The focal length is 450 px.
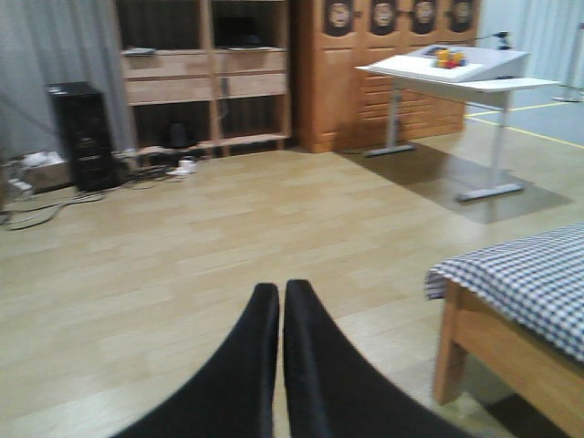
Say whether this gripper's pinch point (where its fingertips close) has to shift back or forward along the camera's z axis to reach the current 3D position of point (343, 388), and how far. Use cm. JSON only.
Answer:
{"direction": "back", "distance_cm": 4.4}

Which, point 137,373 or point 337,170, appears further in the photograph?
point 337,170

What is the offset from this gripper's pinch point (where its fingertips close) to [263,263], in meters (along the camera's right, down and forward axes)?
(-0.072, 0.219, 1.676)

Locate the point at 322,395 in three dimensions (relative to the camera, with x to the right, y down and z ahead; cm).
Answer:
(0.7, 3.2, 7.4)

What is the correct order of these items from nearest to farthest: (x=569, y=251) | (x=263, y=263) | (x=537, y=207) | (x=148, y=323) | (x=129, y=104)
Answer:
(x=569, y=251) → (x=148, y=323) → (x=263, y=263) → (x=537, y=207) → (x=129, y=104)

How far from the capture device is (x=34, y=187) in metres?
2.82

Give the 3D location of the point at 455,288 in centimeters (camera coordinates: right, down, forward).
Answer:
(38.3, 19.4, 100.0)

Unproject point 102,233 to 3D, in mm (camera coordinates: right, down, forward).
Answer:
(-912, 166, 2320)

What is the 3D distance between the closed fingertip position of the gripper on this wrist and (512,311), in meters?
0.89

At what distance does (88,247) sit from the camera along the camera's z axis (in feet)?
7.15

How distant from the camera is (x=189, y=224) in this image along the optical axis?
2142 mm

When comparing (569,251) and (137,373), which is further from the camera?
(137,373)

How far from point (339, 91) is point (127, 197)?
59.83 inches

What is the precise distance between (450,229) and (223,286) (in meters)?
1.05

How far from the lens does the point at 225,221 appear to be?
2164mm

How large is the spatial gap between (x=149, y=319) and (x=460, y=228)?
137.2cm

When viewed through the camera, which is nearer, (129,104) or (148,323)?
(148,323)

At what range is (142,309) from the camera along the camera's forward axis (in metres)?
1.71

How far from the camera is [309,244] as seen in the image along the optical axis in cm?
193.1

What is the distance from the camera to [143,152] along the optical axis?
3.32 m

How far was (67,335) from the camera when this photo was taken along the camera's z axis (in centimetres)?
158.1

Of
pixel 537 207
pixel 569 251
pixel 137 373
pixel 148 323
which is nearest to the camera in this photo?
pixel 569 251

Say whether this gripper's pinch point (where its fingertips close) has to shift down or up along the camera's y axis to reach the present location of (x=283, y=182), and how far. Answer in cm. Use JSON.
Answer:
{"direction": "up", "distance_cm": 13.8}

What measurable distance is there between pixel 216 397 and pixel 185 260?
80.49 inches

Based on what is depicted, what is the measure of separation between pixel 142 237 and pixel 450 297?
1.65m

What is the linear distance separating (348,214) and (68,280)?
127.0 centimetres

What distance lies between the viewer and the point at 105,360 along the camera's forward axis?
1463 millimetres
